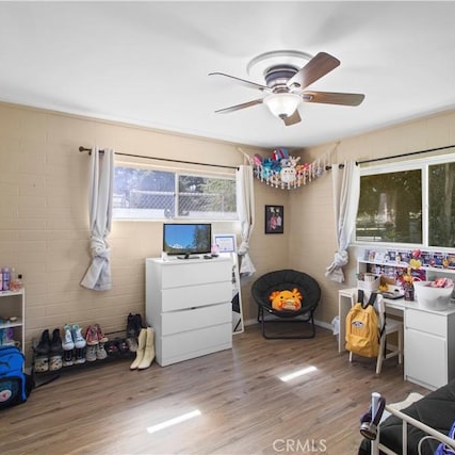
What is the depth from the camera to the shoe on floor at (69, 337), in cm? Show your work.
Edges: (68, 324), (68, 350)
Actual span across the view ≈ 25.0 cm
Span in pixels = 350 − 324 = 26 px
Focal length ≈ 330 px
Distance = focal length × actual span / span in pixels = 330 × 25.0 / 26 = 317.3 cm
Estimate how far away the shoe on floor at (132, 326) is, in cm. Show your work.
Edges: (131, 312), (131, 337)
Actual span across the view ≈ 27.1 cm
Span in pixels = 337 − 312 = 25 px
Distance = focal length × actual span / span in pixels = 330 × 27.1 / 25 = 357.7 cm
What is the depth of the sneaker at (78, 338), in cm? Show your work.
Edges: (74, 324), (81, 348)
Actual span across the view ≈ 25.5 cm
Span in pixels = √((81 − 74)² + (348 − 324)²) = 25 px
Distance = focal length × actual span / span in pixels = 330 × 25.5 / 25 = 336.6 cm
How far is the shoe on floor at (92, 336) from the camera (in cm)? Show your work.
Edges: (91, 325), (92, 345)
Actual span across the view ≈ 21.0 cm
Span in pixels = √((92 − 91)² + (345 − 325)²) = 20 px
Distance = focal length × actual span / span in pixels = 330 × 21.0 / 20 = 346.5 cm
